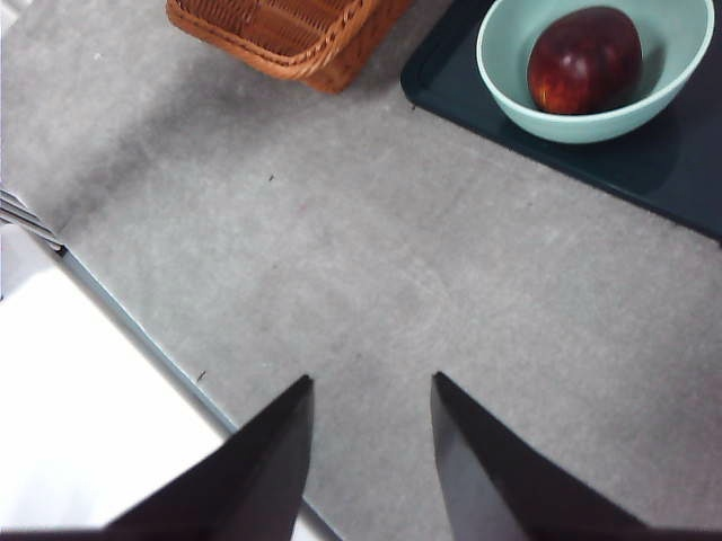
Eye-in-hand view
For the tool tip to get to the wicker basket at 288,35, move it 70 mm to the left, 100 mm up and 374 mm forward.
